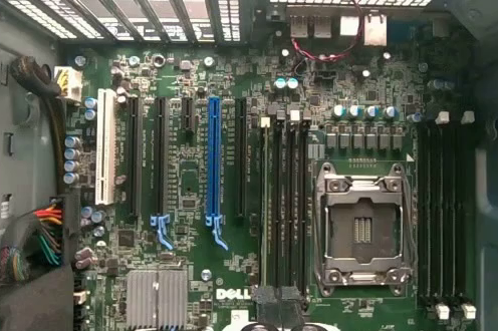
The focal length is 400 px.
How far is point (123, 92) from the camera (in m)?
0.30
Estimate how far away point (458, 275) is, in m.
0.31
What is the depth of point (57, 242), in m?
0.28
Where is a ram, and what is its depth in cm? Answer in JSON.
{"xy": [265, 205], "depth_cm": 30.9}
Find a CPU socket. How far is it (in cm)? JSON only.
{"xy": [361, 227], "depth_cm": 31.1}
